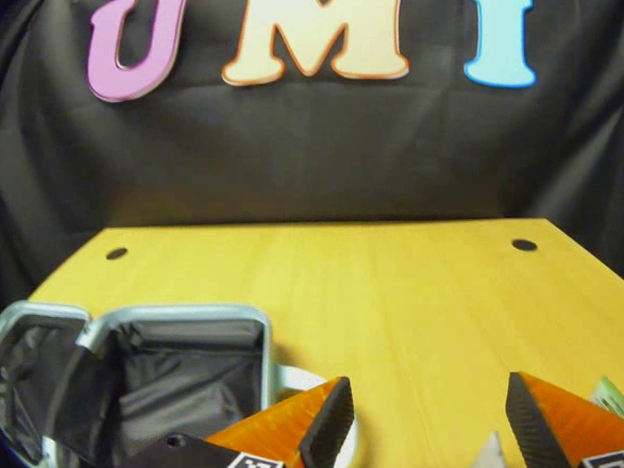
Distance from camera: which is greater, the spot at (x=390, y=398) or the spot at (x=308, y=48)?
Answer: the spot at (x=308, y=48)
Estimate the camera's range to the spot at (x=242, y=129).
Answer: 60.6cm
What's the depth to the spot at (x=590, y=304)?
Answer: 36.4cm
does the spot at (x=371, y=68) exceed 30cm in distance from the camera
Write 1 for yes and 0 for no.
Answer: 1
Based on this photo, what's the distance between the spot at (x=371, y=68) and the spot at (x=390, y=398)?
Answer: 57.5cm
